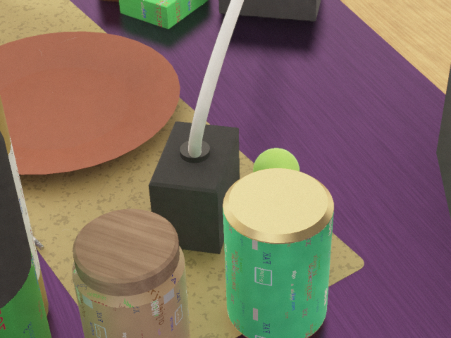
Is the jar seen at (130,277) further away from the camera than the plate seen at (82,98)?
No
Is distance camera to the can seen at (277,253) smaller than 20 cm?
No
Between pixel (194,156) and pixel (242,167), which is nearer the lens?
Pixel (194,156)
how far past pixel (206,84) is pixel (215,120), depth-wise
20.0 cm
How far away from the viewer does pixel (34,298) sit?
48.8 cm
